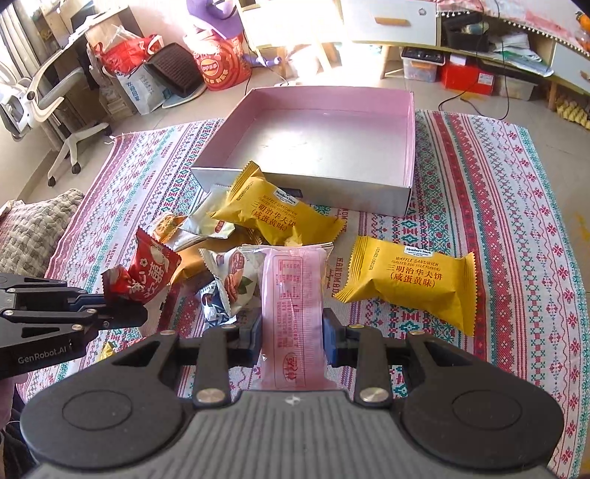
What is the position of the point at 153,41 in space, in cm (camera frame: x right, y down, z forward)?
(-77.9, -111.9, 109.8)

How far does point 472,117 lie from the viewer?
0.342 m

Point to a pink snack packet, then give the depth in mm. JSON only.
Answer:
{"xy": [294, 302], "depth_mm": 132}

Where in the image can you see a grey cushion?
(29,228)

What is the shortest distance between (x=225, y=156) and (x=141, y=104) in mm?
1392

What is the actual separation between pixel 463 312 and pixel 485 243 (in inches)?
4.39

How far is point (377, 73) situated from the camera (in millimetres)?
1025

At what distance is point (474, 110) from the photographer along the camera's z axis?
829mm

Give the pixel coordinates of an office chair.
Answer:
(45, 97)

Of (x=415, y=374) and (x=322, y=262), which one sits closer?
(x=415, y=374)

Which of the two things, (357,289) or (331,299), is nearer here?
(357,289)

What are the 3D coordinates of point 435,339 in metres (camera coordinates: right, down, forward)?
(0.047, 0.033, 0.080)

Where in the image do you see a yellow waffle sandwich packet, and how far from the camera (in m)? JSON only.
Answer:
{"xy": [278, 213], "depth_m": 0.240}

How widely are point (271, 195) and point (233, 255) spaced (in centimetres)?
6.3

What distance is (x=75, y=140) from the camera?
1269 mm

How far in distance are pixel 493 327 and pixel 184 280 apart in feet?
0.998

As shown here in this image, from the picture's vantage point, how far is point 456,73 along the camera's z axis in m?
0.849

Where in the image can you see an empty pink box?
(410, 139)

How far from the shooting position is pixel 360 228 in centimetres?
27.6

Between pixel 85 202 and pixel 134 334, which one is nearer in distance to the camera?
pixel 134 334

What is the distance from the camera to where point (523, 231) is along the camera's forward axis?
232 mm

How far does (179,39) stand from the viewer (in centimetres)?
117.7
